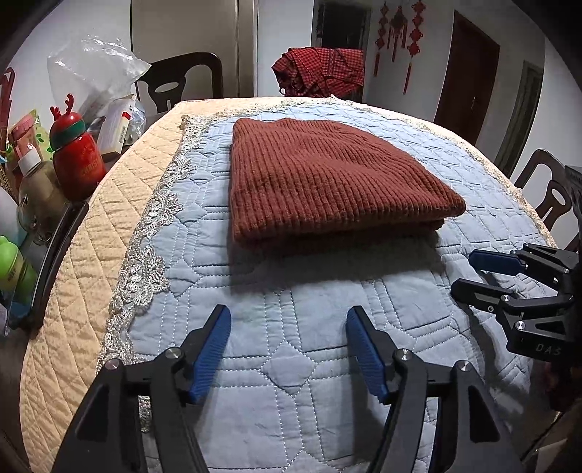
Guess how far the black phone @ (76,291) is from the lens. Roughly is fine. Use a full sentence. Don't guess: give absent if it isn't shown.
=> absent
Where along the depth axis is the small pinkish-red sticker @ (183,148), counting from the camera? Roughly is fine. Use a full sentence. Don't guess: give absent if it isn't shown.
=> absent
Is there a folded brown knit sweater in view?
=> yep
